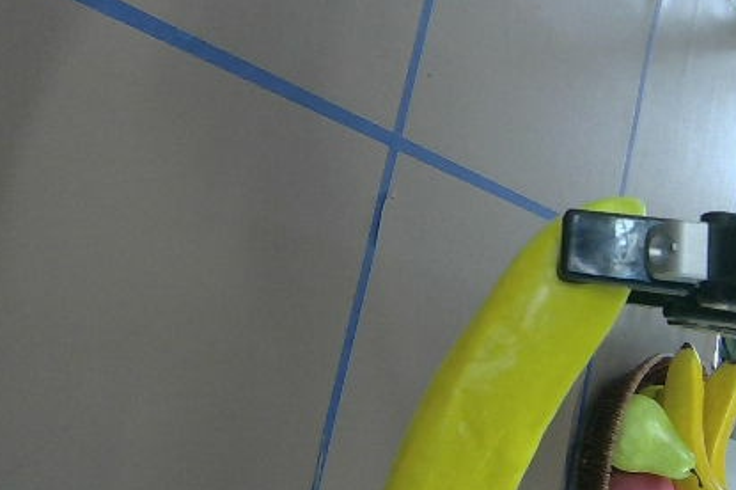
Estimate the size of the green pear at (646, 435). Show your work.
Actual span ≈ 6.4 cm
Edges: (619, 429), (684, 445)
Apparent span = √((684 − 619)² + (445 − 429)²) = 67 px
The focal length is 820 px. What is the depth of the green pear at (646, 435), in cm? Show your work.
Distance from the camera = focal length × actual span ÷ apparent span = 820 × 6.4 ÷ 67 = 78.3 cm
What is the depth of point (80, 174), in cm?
40.5
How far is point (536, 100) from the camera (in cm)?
72.1
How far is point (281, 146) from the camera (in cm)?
50.2
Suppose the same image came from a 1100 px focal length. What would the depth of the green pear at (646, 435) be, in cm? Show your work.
Distance from the camera = focal length × actual span ÷ apparent span = 1100 × 6.4 ÷ 67 = 105.1 cm
